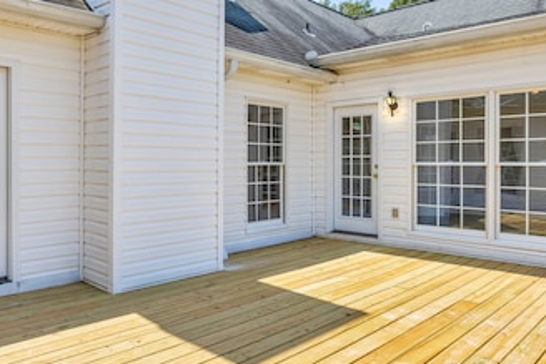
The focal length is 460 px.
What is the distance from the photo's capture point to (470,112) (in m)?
6.28

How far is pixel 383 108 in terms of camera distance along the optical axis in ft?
22.0

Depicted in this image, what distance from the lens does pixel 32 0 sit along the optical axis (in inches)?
135

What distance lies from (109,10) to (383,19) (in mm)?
7493

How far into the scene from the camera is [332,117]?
7211 millimetres

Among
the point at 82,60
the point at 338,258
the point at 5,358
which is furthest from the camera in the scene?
the point at 338,258

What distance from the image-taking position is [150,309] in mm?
3549

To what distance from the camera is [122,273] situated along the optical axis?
3974mm

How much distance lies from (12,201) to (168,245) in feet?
5.00

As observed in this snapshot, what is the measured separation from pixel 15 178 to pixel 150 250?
55.1 inches

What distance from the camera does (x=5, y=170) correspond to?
12.1 feet

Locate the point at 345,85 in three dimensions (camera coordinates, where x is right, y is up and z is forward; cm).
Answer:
(98, 143, 702)

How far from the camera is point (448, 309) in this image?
397 centimetres

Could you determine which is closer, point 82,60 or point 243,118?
point 82,60

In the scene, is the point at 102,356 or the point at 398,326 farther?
the point at 398,326

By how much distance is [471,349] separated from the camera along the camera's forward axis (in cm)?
319

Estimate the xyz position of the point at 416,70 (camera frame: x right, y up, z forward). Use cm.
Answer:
(179, 147, 643)

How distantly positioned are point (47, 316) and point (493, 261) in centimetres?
494

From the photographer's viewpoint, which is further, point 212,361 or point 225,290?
point 225,290

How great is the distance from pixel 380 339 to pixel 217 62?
3.09 m

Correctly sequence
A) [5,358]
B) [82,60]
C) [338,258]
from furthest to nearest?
[338,258], [82,60], [5,358]

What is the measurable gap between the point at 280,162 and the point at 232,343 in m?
3.95

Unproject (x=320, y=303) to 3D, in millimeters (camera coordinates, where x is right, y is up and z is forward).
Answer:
(343, -986, 3927)
